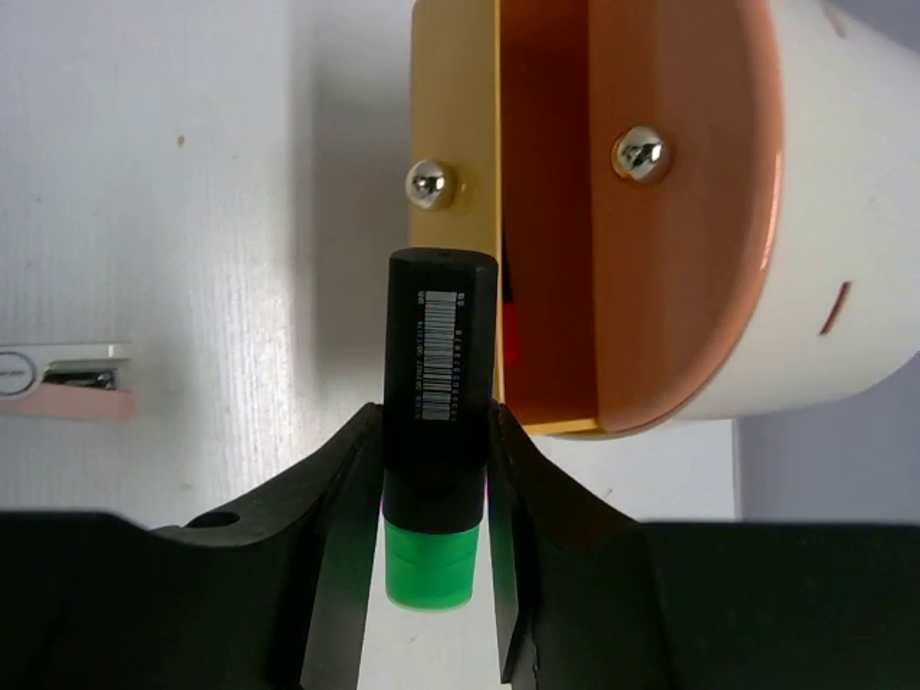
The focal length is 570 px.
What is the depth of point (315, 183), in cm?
36.2
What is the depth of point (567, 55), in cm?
31.3
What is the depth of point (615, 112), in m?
0.225
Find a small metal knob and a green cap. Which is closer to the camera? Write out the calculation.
Small metal knob: pixel (640, 157), depth ≈ 20.6 cm
Green cap: pixel (429, 567), depth ≈ 14.3 cm
Compare the depths: 14.3 < 20.6
Closer: green cap
